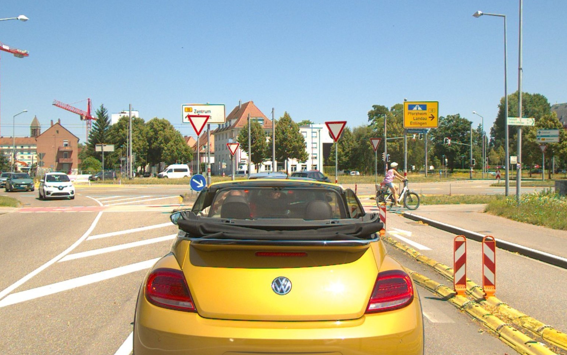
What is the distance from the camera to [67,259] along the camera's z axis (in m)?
10.8

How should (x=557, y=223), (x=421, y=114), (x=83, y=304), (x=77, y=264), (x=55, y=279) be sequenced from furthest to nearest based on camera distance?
(x=421, y=114) → (x=557, y=223) → (x=77, y=264) → (x=55, y=279) → (x=83, y=304)

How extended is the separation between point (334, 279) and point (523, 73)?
1973cm

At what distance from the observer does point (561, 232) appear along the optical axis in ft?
45.8

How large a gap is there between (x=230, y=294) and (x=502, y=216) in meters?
16.7

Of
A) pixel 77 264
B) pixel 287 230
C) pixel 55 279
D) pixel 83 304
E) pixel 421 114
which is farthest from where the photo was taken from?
pixel 421 114

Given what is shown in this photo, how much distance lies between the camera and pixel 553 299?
24.4ft

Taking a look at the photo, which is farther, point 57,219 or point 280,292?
point 57,219

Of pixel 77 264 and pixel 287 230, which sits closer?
pixel 287 230

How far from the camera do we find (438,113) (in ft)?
91.7

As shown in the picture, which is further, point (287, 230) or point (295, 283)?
point (287, 230)

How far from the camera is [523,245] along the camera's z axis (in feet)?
39.7

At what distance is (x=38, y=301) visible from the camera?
7.23m

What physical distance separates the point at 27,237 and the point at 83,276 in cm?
700

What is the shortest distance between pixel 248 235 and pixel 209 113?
72.8 ft

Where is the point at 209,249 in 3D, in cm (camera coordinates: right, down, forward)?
(-43, 40, 351)

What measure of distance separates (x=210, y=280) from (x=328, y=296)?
66 cm

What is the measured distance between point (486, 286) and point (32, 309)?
5389 mm

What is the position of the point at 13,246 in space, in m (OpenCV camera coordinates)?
(-5.87, 1.43, 13.03)

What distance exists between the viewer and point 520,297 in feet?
24.8

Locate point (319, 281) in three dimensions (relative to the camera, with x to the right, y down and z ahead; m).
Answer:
(0.20, 0.55, 3.36)

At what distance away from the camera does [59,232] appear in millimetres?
16229

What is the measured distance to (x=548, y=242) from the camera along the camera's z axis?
40.6 feet
